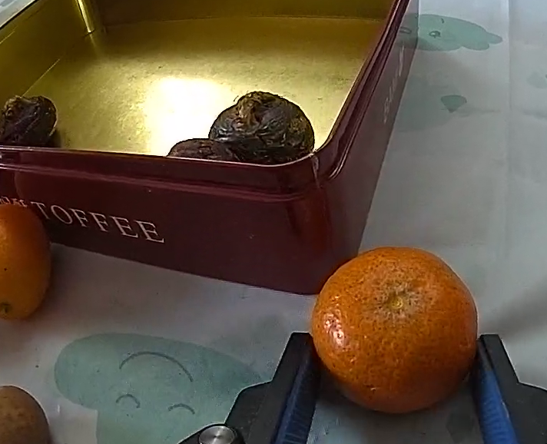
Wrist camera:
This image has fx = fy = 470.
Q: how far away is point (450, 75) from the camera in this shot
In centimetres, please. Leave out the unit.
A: 20.4
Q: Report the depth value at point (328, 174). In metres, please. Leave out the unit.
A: 0.114
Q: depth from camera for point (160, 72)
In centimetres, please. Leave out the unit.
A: 25.2
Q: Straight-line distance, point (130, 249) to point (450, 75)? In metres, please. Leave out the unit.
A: 0.160
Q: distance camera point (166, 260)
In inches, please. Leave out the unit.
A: 6.2
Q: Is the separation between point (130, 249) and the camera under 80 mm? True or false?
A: False
